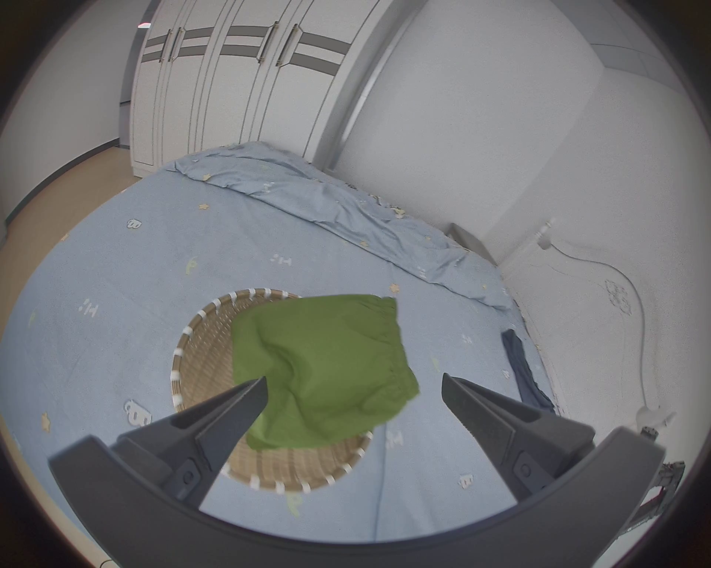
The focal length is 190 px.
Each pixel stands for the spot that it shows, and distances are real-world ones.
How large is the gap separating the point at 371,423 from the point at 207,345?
24.3 centimetres

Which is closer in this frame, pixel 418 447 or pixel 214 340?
pixel 214 340

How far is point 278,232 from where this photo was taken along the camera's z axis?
19.74 inches

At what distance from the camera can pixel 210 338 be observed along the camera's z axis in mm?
221

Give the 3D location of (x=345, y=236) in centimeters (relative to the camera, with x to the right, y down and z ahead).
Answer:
(-3.1, -15.7, 61.8)

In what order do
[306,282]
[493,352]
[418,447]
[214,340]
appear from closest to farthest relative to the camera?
[214,340] → [418,447] → [306,282] → [493,352]

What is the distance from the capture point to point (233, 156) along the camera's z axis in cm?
60.7

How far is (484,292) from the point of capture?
0.775 m

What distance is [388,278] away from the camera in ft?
1.911

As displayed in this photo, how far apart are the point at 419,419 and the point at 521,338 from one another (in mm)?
873

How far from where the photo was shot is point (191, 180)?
1.579 feet

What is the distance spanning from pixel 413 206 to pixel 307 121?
107.5 cm

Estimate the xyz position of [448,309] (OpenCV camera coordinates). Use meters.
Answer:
(0.325, 0.087, 0.628)

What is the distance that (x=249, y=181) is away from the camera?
539mm

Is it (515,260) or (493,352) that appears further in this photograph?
(515,260)

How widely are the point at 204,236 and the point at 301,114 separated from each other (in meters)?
0.830

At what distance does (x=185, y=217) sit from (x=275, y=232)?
0.255 m

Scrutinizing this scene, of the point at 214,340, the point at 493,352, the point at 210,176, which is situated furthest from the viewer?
the point at 493,352

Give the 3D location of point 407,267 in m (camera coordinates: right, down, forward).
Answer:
(0.183, -0.060, 0.661)

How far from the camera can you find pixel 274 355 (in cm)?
20.9

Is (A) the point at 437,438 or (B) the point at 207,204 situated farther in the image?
(B) the point at 207,204

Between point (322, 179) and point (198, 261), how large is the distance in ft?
2.053

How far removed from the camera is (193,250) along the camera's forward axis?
34.5cm
